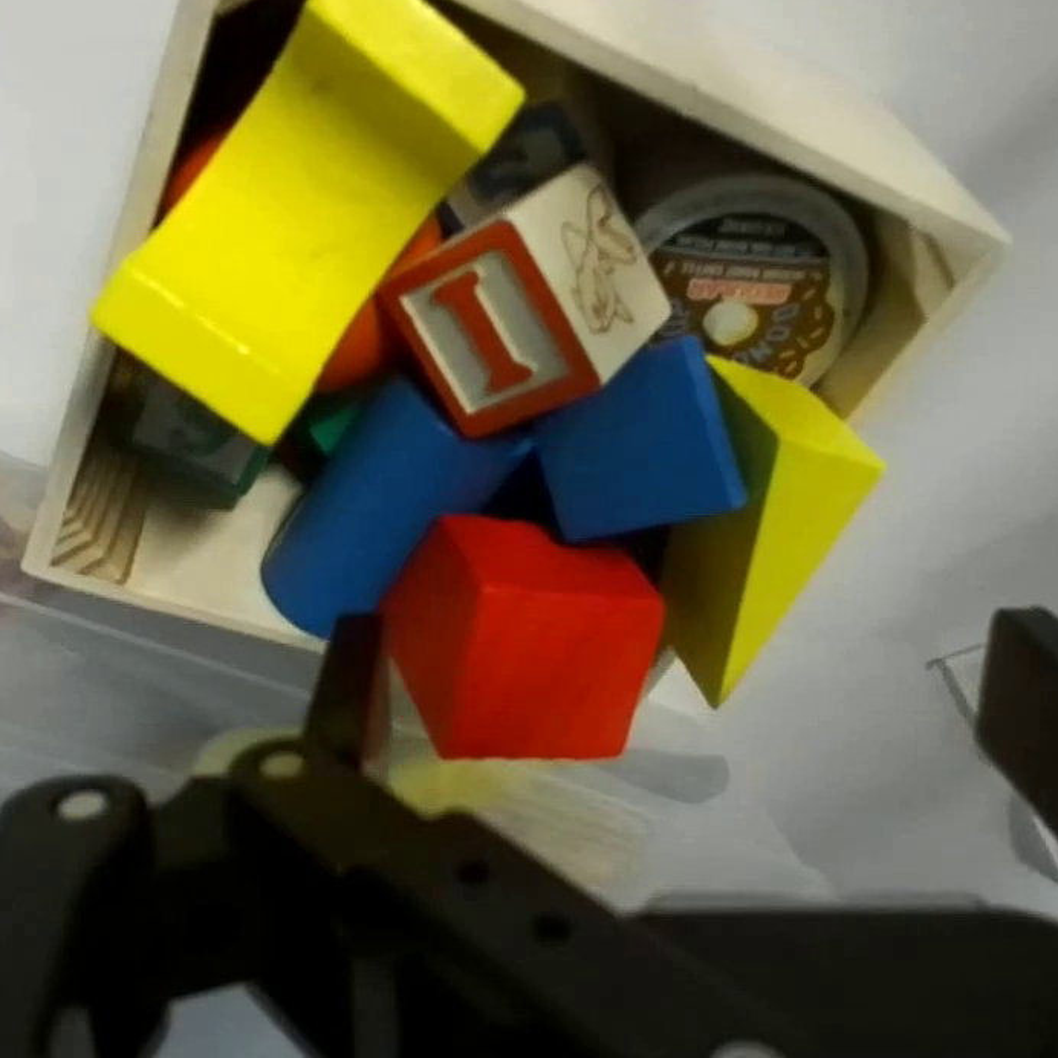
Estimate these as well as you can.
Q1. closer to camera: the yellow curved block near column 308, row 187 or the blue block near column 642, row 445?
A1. The yellow curved block

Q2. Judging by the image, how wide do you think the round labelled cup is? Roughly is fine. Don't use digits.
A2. Thirty-three millimetres

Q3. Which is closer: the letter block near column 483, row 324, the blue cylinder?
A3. The letter block

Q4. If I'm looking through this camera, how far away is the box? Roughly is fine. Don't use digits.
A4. One hundred seventy-eight millimetres

